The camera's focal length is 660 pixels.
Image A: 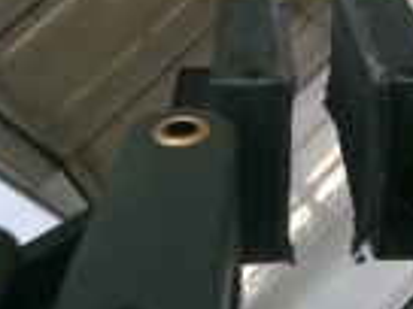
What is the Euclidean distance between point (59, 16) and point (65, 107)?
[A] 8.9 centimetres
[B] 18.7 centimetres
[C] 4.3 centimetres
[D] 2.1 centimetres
D
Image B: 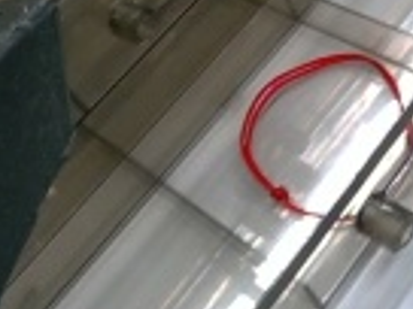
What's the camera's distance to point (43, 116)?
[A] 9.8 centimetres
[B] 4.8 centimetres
A
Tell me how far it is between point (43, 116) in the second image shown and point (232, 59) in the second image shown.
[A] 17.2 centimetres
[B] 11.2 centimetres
B
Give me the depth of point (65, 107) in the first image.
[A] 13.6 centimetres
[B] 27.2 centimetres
A
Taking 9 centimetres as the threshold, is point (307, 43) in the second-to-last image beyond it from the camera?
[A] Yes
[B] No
A
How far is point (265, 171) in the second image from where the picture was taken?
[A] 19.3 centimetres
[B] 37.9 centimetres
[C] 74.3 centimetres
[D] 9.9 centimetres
A
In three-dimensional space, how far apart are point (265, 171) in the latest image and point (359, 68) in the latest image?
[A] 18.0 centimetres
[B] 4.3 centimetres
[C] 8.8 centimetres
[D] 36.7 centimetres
B
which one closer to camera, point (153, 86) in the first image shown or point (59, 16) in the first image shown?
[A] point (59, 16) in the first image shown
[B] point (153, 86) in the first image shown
A
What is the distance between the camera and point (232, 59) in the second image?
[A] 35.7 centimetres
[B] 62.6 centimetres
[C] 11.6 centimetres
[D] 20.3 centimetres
D
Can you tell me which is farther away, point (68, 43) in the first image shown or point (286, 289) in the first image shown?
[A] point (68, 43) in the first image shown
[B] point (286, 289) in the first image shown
B
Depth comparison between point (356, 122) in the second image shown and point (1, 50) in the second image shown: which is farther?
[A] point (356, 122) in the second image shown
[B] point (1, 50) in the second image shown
A
